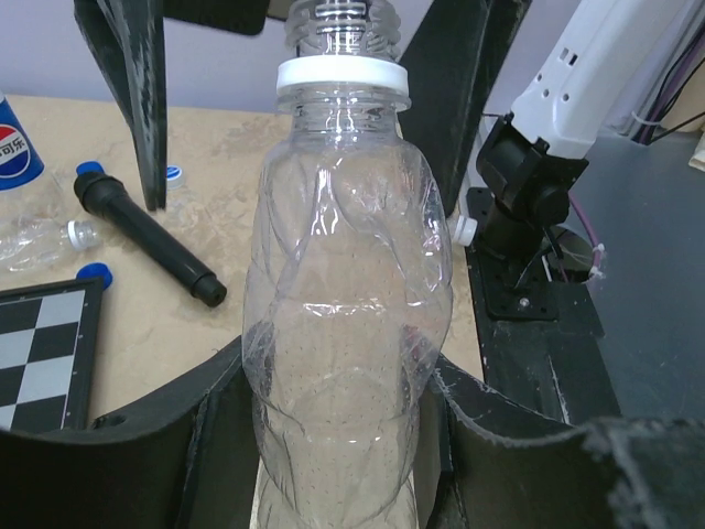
How far into the scene is the point at <499, 405>, counting from the camera (centimetres)? Spell it out. -> Eight centimetres.
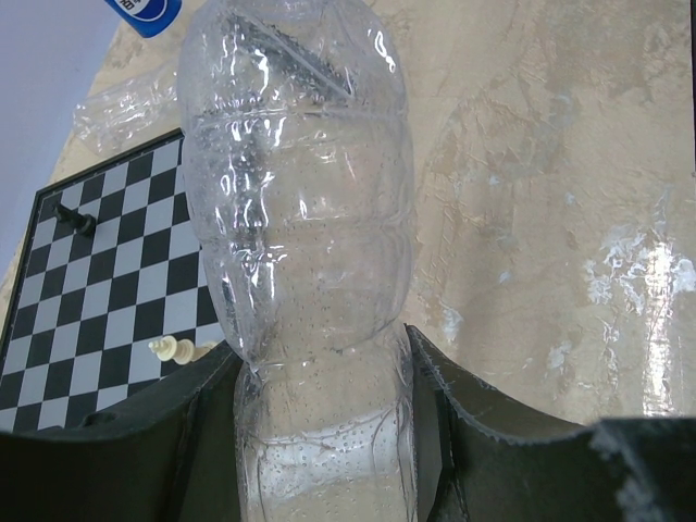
How far into the scene is the point at <678, 124>, counting from the camera (centimetres)? Spell it out. -> Twenty-eight centimetres.
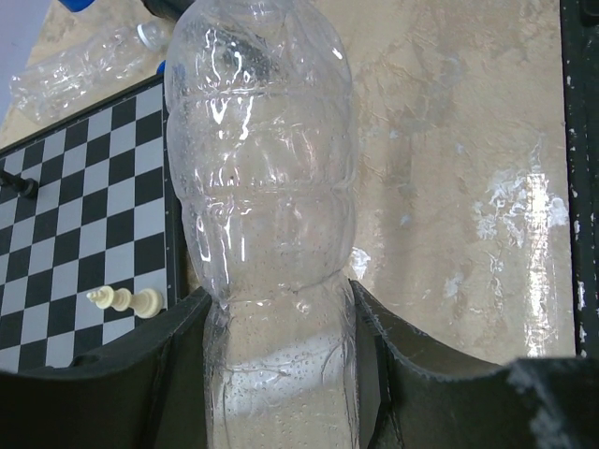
How far into the scene is the point at <556, 224>, counting from the camera (centimetres)? Spell it out. -> Twenty-four centimetres.
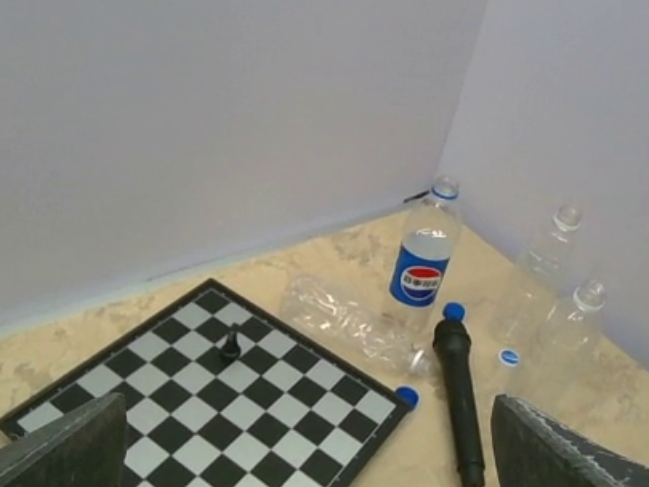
How far into the scene is the point at <481, 265>, counting from the camera (centimetres)? Spell it out. -> Ninety-nine centimetres.
